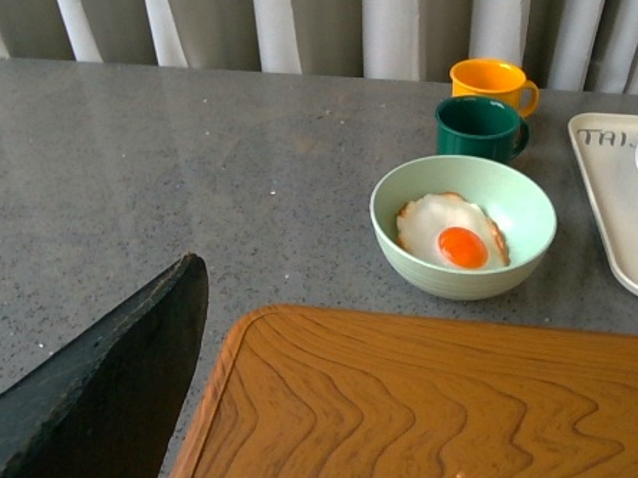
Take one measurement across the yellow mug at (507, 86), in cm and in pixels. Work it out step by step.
Physical size: about 9.8 cm
Edge pixels: (452, 70), (540, 97)
Apparent size = sqrt((540 - 452)^2 + (97 - 70)^2) = 92 px
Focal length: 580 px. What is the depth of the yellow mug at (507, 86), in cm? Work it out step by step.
Distance = focal length * physical size / apparent size = 580 * 9.8 / 92 = 61.8 cm
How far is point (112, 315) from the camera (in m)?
0.08
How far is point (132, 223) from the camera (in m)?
0.47
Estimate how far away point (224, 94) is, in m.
0.68
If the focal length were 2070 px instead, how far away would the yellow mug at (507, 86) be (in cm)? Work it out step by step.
Distance = focal length * physical size / apparent size = 2070 * 9.8 / 92 = 220.5 cm
